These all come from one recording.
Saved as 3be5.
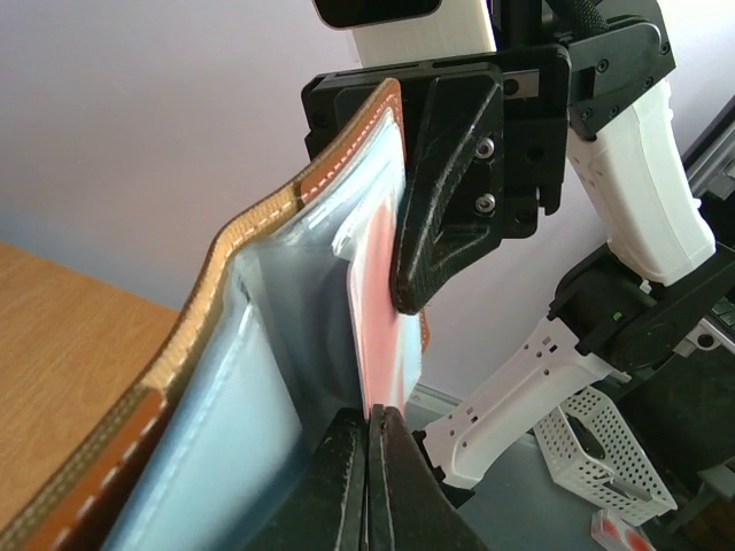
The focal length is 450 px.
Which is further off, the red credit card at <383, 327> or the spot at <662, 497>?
the spot at <662, 497>

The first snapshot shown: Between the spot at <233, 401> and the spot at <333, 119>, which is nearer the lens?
the spot at <233, 401>

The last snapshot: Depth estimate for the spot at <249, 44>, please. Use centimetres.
about 55.5 centimeters

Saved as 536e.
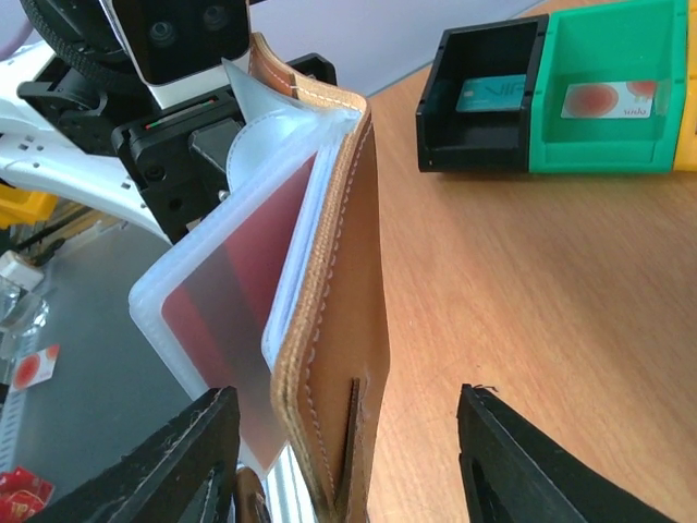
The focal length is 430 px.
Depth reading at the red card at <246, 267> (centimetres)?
about 8.5 centimeters

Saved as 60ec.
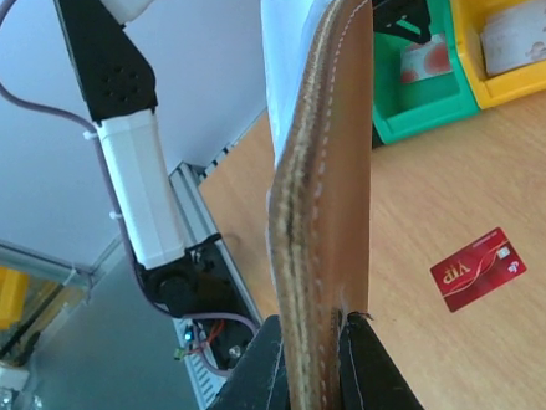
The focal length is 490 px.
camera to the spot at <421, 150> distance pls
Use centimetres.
about 58.0 centimeters

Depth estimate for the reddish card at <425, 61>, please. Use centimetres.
about 62.2 centimeters

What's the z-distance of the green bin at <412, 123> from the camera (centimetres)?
about 55.6 centimeters

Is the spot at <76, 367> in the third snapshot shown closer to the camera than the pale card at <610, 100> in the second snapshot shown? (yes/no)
no

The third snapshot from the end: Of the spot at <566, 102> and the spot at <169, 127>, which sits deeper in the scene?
the spot at <169, 127>

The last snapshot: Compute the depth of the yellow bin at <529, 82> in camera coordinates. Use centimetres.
about 47.5 centimeters

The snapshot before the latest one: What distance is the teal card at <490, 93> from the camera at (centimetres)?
about 53.0 centimeters

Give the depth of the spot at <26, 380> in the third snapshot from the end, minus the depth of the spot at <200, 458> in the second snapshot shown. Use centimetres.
40.7 centimeters

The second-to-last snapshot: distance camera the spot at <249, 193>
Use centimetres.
about 8.5 centimeters

